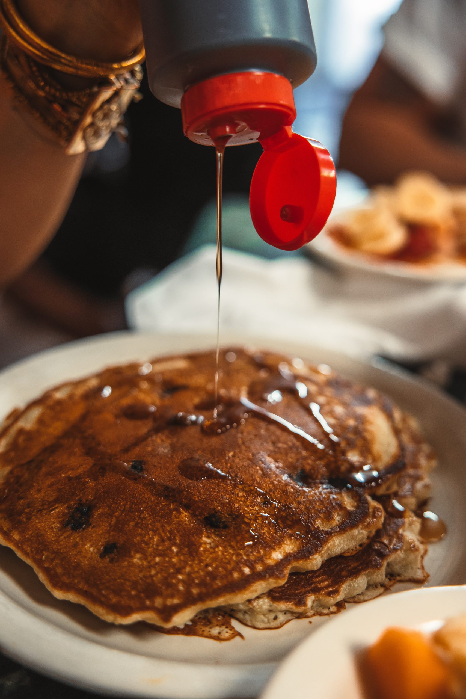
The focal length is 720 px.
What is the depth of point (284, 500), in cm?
27.1
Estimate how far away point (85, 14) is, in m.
0.256
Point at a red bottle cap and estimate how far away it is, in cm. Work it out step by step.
Location: (283, 156)
Opposite edges: (217, 76), (318, 231)
Apparent size = sqrt((318 - 217)^2 + (231 - 76)^2) = 185 px
Physical size ≈ 6.0 cm
Distance from the camera = focal length * physical size / apparent size = 720 * 6.0 / 185 = 23.4 cm
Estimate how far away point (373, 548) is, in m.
0.270
